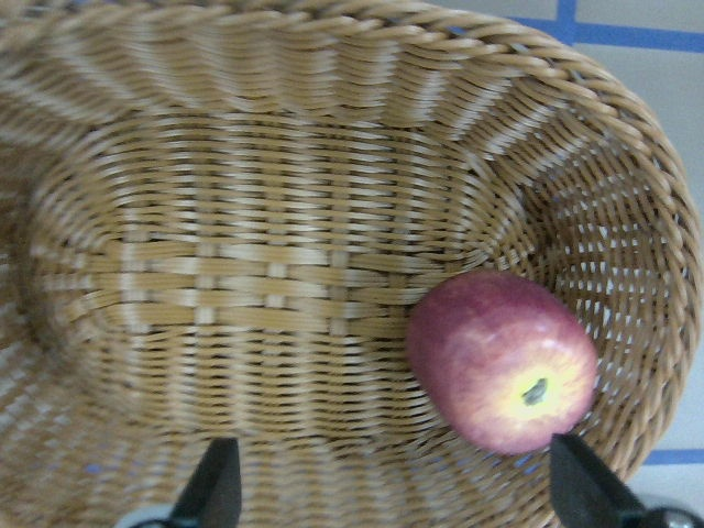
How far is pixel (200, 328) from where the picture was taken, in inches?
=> 10.0 inches
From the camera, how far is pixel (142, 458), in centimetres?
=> 24.8 centimetres
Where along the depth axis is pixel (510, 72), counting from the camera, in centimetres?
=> 19.9 centimetres
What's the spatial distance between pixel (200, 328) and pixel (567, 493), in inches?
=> 7.1 inches
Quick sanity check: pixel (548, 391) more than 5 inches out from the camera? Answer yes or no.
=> Yes
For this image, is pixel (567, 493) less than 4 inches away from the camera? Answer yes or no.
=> No
